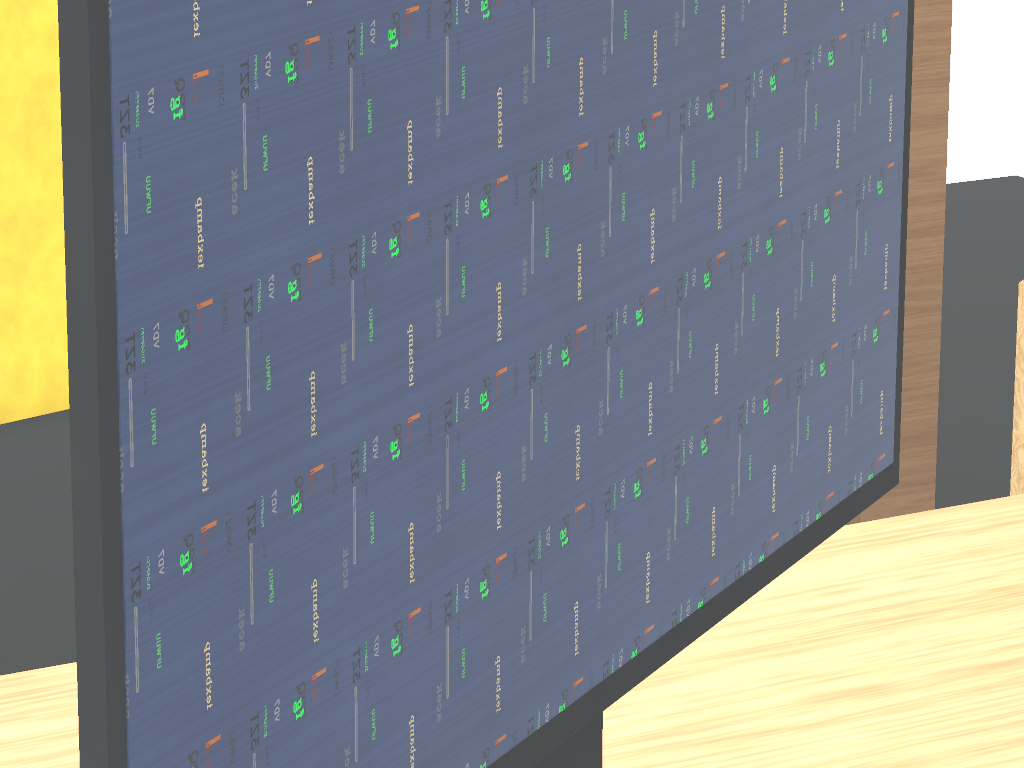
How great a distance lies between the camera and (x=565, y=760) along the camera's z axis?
114.4 cm

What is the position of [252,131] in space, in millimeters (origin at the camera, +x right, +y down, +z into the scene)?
(-65, -63, 889)

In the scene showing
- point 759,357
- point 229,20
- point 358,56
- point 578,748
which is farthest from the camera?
point 759,357

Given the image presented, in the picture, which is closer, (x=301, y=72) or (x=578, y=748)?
(x=301, y=72)

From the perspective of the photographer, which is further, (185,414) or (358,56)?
(358,56)

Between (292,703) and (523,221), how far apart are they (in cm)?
17.6

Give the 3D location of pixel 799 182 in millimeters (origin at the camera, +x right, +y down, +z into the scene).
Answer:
(101, -71, 1253)

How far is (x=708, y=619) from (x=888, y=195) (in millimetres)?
208

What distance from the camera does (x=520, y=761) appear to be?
1.087 metres

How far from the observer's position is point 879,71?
4.321 feet

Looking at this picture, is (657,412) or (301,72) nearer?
(301,72)

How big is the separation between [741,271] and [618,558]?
126 mm

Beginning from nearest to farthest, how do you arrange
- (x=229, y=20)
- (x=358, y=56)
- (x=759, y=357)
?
(x=229, y=20) → (x=358, y=56) → (x=759, y=357)

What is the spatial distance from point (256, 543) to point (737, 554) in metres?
0.354

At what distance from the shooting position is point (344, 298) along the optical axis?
945mm

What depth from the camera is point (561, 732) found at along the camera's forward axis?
111.4 cm

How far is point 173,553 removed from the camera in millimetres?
876

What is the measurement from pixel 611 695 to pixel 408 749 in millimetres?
149

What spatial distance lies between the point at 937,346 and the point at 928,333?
15 mm

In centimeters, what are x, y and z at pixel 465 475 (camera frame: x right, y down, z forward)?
(-1.3, 2.6, 102.6)

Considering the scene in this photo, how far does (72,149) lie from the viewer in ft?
2.702

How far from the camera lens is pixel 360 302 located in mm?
953

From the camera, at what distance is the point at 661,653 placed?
1.184 m
